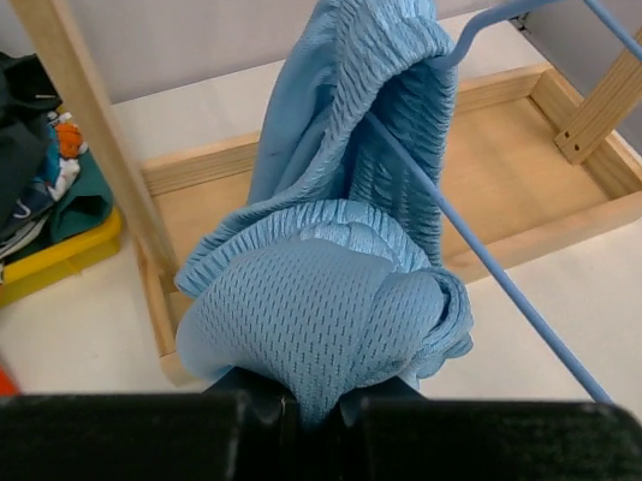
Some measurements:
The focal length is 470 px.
dist the spot at pixel (186,150) to the spot at pixel (47,190) (centimeters)	15.0
the spot at pixel (421,106) depth (from camera) (centimeters)	15.7
light blue shorts position in the image	(339,315)
